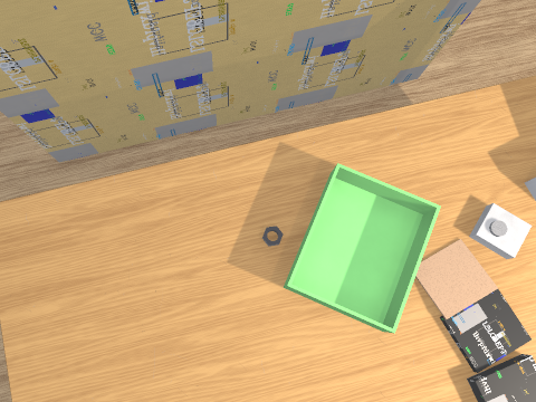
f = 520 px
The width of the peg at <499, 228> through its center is 27 mm.
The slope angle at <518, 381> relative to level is 0 deg.
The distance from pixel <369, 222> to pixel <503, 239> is 228 mm.
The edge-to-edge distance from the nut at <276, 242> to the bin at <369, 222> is 36 mm.
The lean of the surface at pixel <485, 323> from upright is 90 deg.
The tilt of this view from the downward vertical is 13 deg.
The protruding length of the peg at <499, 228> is 7 mm.
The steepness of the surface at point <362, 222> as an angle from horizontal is 0 deg.
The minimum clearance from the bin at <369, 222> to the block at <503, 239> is 84 mm.
